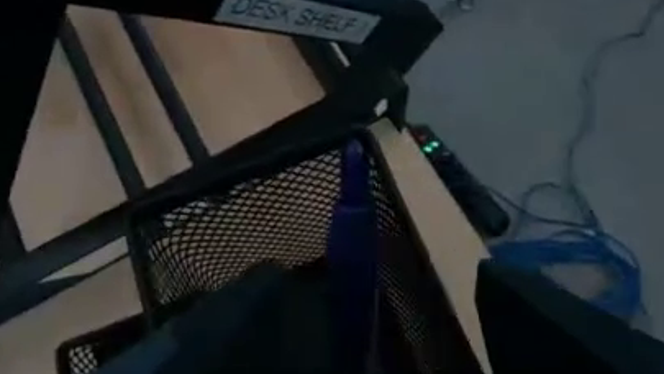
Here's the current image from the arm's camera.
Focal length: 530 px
### I'd like the distance from the camera to the surface at x=463, y=191.
Around 1010 mm.

### In this picture, how far from the camera is the surface at x=122, y=159?
Around 329 mm.

### How much extra distance from the camera does the surface at x=515, y=251 have compared with the surface at x=310, y=151?
Around 874 mm.

### Tell me the distance from the viewpoint to the surface at x=246, y=319.
Around 76 mm.

### How far is the surface at x=310, y=151 away from the surface at x=122, y=118?
Around 282 mm.

